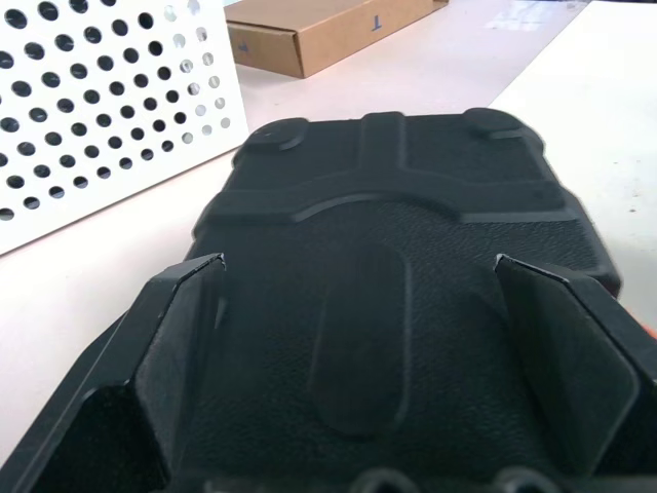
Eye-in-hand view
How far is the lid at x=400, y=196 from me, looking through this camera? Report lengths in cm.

roughly 12.4 centimeters

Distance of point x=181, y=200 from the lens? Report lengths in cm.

roughly 24.7 centimeters

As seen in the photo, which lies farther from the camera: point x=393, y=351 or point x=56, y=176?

point x=56, y=176

